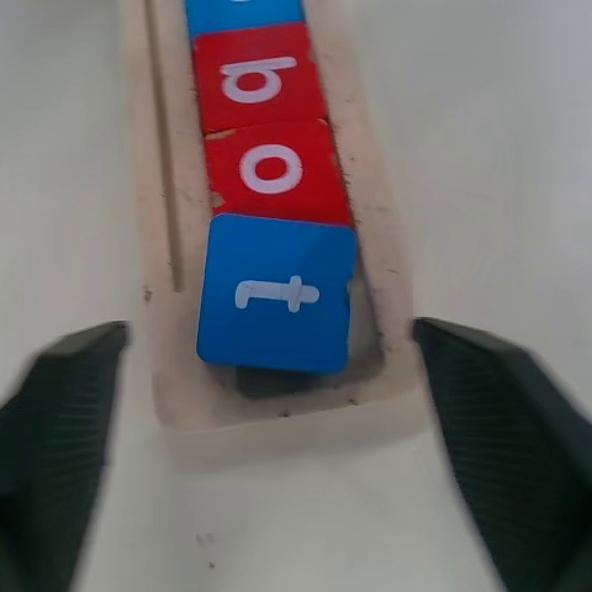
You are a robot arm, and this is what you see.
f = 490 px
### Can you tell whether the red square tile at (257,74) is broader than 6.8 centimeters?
nope

